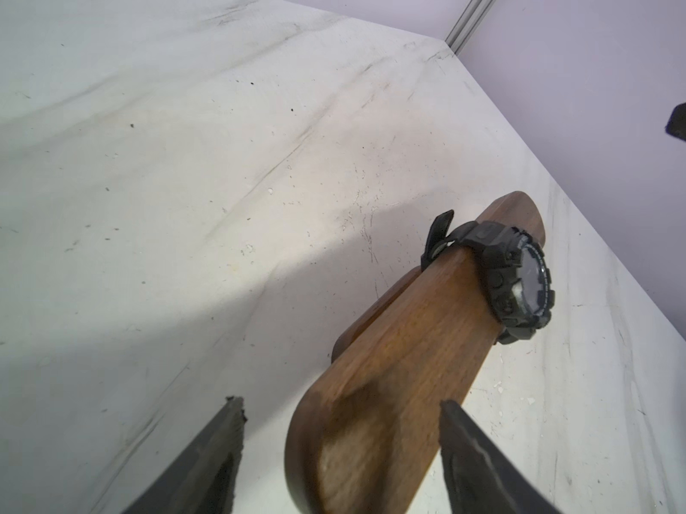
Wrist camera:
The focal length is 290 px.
(1) What depth would a depth sensor at the camera report for pixel (314, 489)?
Solution: 8.5 cm
(2) Pixel (348, 146) or pixel (584, 144): which one is farther away from the camera?
Solution: pixel (584, 144)
(3) Is pixel (465, 384) less than 20 cm away from where the picture was taken? (yes/no)
Solution: yes
(4) Camera-to-pixel (88, 72) range?
Solution: 21.2 cm
